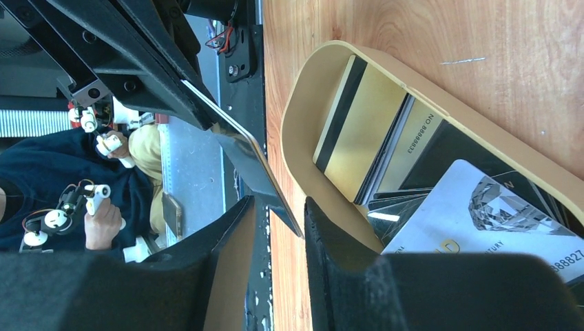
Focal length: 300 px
more distant of the spot at (418, 214) / the spot at (140, 185) = spot at (140, 185)
the spot at (275, 292) minus the spot at (217, 116) depth (centimetres) = 21.5
distance from the spot at (476, 187) to the spot at (462, 114) (centimetres) = 3.3
the spot at (462, 114) distance from lens (centimetres) = 12.9
the spot at (457, 145) depth estimate (centimetres) = 14.2
the spot at (476, 187) camera distance (centimetres) = 11.7
